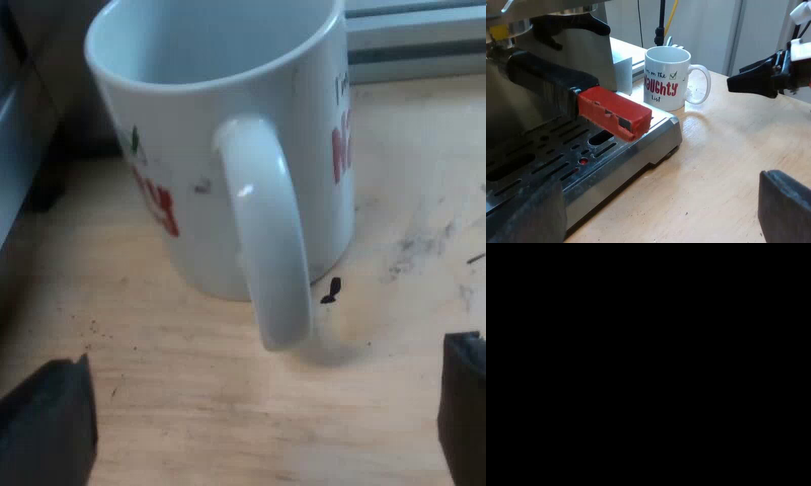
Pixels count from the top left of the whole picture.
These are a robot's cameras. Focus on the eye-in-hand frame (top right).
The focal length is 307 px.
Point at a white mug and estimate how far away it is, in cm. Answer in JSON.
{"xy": [667, 77], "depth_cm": 52.0}
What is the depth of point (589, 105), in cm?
18.9
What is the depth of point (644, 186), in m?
0.40
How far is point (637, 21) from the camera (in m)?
1.60
